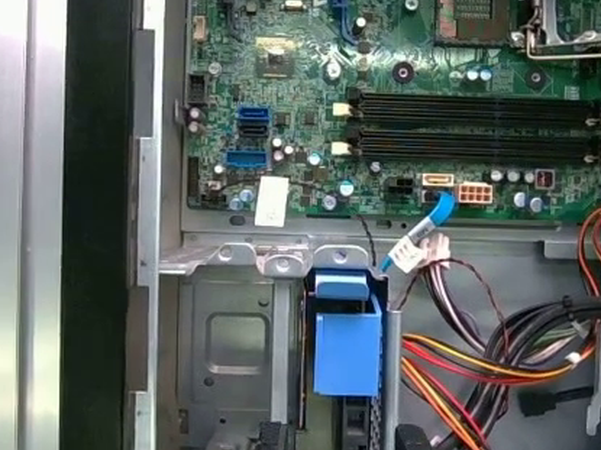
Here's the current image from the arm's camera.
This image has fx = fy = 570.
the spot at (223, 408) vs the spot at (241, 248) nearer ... spot at (241, 248)
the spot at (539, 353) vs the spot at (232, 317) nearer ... spot at (539, 353)
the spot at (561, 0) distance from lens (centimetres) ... 31.7
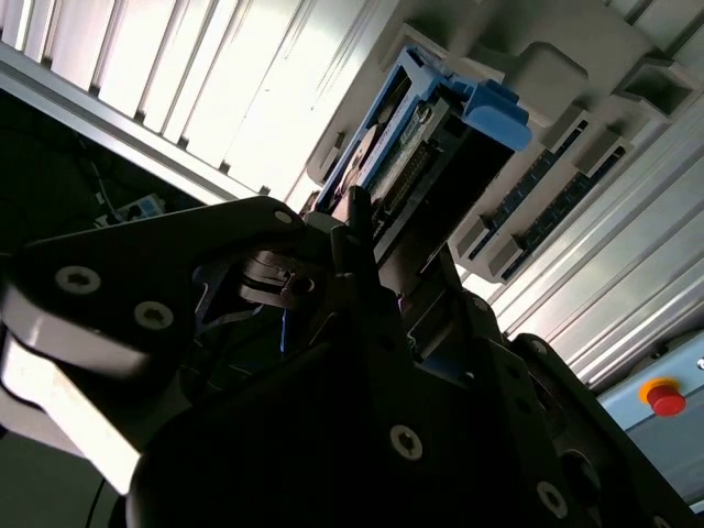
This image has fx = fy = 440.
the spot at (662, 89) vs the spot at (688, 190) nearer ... spot at (662, 89)
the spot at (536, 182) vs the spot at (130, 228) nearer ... spot at (130, 228)
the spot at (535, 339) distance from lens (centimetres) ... 12.7
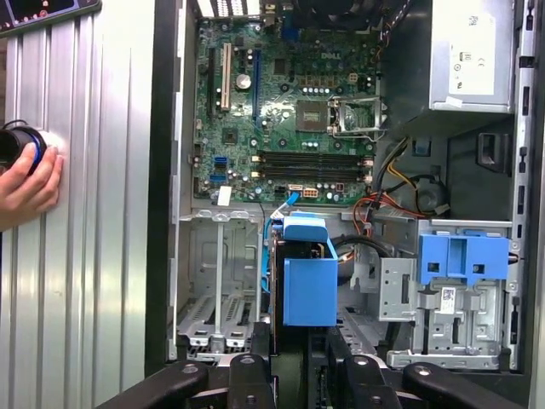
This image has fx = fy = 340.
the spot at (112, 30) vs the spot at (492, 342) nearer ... spot at (492, 342)
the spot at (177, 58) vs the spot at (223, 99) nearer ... spot at (177, 58)
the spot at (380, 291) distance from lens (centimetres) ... 31.7
